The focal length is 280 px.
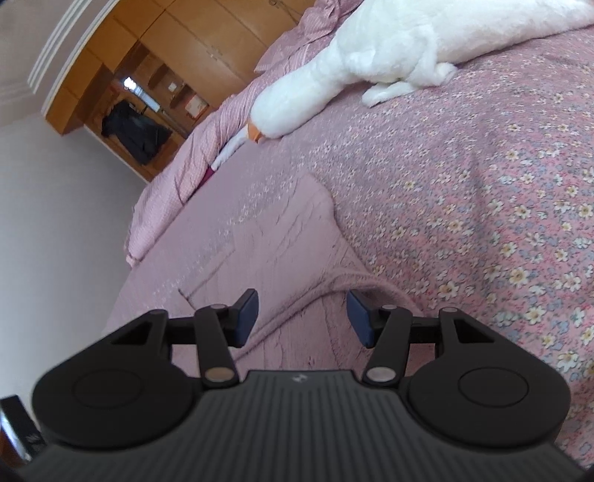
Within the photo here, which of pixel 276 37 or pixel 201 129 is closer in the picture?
pixel 201 129

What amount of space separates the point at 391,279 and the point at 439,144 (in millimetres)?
142

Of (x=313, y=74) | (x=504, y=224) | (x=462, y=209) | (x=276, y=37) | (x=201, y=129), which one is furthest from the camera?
(x=276, y=37)

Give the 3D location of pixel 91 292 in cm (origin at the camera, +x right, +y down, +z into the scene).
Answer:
(-173.6, 50.5, 174.9)

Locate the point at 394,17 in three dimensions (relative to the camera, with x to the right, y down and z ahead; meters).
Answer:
(0.119, -0.277, 0.262)

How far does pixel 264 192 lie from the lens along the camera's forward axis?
0.449m

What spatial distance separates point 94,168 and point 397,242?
11.635 feet

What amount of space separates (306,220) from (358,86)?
0.373 metres

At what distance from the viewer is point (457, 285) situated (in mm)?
138

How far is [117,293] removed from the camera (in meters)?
1.979

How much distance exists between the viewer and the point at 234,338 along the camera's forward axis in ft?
0.314

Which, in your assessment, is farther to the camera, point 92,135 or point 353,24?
point 92,135

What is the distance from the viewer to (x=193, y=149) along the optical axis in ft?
3.581

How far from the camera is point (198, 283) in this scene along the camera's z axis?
422 millimetres

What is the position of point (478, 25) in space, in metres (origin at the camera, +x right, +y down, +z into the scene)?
(0.200, -0.233, 0.196)

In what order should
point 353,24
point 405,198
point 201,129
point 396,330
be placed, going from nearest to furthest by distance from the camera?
point 396,330 → point 405,198 → point 353,24 → point 201,129

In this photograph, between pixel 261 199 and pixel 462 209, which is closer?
pixel 462 209

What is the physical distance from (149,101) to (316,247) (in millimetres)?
3451

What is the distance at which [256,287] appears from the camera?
29.3 centimetres

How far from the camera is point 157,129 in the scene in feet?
9.083

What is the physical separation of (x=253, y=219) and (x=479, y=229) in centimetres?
32.2

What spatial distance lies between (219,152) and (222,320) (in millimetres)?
1104

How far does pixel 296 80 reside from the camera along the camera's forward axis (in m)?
0.502
